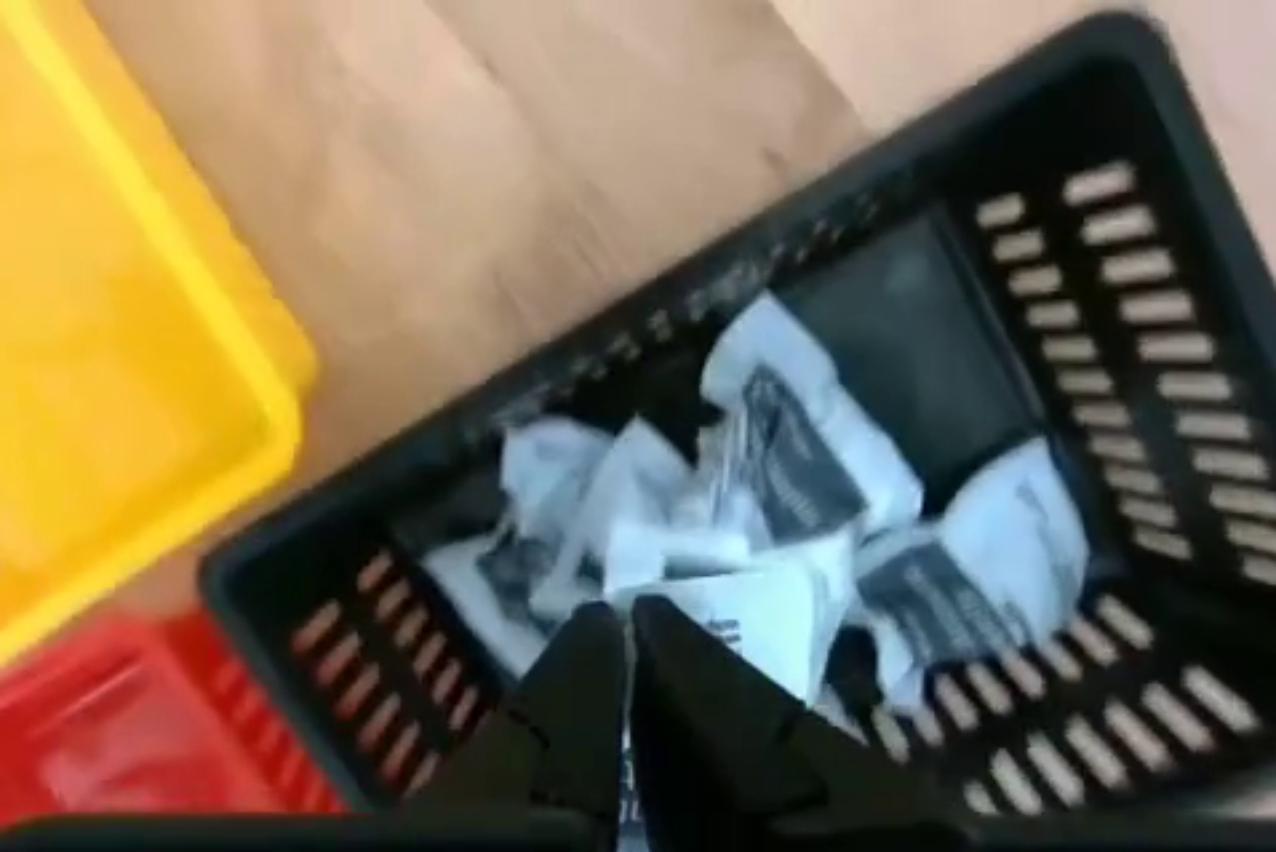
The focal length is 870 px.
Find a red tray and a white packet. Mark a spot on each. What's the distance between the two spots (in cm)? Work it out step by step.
Red tray: at (129, 722), depth ≈ 19.6 cm
White packet: at (975, 575), depth ≈ 15.6 cm
Gap across the image ≈ 17.6 cm
Depth gap = 19.6 - 15.6 = 4.0 cm
Distance = √(gap across the image² + depth gap²) = √(17.6² + 4.0²) = 18.0 cm
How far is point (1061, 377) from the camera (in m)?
0.150
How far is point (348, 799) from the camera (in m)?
0.137
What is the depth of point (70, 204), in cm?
16.8
